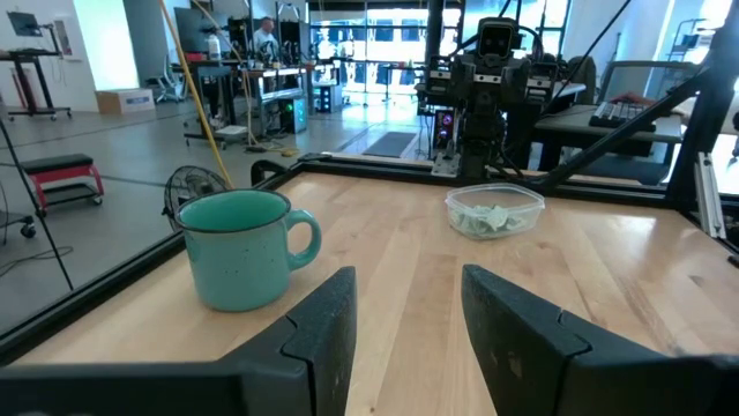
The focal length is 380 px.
| the mug at column 219, row 213 sideways correction | 18.0 centimetres to the left |
| end effector tip to the handle at column 298, row 260 distance | 33.1 centimetres |
| the mug at column 219, row 213 along-axis offset from fingertips | 29.0 centimetres |
